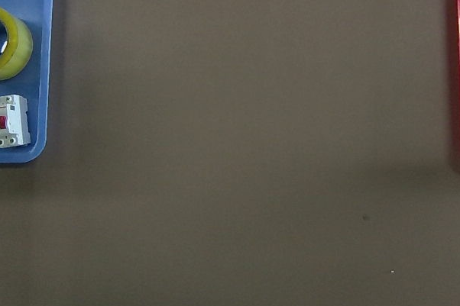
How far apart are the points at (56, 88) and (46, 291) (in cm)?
31.6
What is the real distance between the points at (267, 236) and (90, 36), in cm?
43.8
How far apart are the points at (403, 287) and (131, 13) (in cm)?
62.3
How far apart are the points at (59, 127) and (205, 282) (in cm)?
34.1
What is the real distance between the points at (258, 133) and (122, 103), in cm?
22.7
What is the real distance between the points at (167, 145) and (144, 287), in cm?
22.3
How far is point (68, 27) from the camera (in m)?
0.865
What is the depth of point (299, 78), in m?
0.857
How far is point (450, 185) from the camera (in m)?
0.841
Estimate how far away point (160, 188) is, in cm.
84.3
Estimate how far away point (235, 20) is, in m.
0.873
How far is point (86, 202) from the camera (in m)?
0.841
